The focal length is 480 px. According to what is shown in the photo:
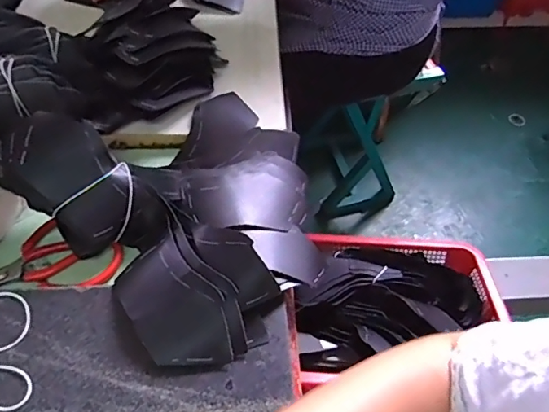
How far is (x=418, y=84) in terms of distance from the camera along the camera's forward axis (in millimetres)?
1151

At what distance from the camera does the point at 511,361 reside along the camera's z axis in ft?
0.888

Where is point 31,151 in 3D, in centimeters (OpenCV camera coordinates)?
(-23.5, -5.3, 47.0)

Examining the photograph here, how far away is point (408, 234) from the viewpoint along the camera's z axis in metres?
1.516

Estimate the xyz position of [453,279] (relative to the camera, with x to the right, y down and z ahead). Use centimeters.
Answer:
(30.0, 12.4, 79.3)

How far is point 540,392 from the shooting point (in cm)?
24.3

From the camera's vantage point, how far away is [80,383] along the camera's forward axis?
1.351 ft

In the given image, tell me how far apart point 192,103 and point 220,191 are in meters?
0.169

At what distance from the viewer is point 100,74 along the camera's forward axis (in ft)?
1.964

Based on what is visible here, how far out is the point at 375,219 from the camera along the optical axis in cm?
155.4

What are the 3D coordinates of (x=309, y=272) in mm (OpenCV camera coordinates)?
(37, 71, 509)

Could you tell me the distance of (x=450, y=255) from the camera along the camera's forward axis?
32.58 inches

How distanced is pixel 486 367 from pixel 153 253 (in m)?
0.312

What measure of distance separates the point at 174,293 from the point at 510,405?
287 mm

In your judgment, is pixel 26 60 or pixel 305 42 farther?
pixel 305 42

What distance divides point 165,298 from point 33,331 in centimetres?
12.4

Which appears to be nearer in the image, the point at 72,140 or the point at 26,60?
the point at 72,140

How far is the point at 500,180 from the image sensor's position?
5.438ft

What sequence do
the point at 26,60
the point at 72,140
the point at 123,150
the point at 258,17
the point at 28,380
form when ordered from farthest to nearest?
the point at 258,17 > the point at 123,150 > the point at 26,60 > the point at 72,140 > the point at 28,380

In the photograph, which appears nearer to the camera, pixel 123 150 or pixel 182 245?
pixel 182 245

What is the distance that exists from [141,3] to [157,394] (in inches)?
19.92

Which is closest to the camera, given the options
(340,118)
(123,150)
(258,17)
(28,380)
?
(28,380)

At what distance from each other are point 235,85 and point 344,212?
92.6cm
